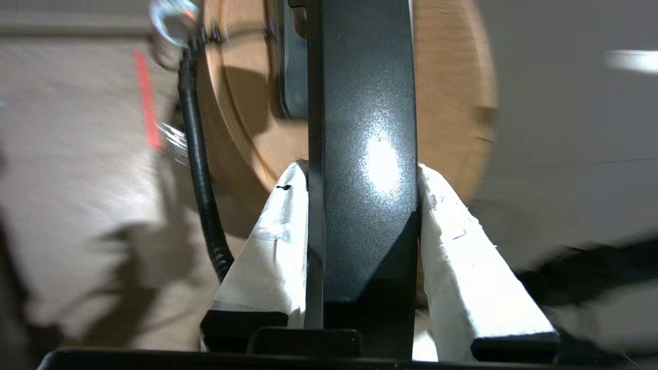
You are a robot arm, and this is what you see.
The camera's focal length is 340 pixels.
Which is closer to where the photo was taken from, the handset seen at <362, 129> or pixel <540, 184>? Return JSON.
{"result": "handset seen at <362, 129>"}
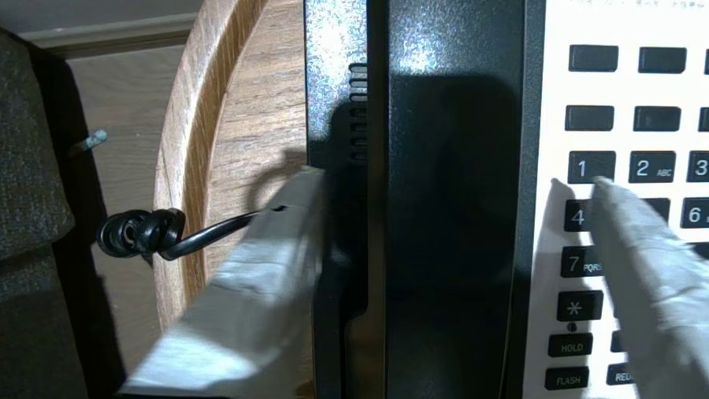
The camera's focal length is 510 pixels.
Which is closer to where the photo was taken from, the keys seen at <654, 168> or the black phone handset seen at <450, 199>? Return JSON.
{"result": "black phone handset"}
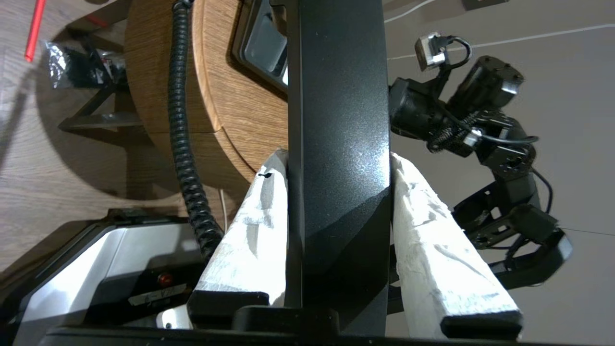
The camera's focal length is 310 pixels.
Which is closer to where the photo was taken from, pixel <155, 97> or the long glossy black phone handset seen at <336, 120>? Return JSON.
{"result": "long glossy black phone handset seen at <336, 120>"}
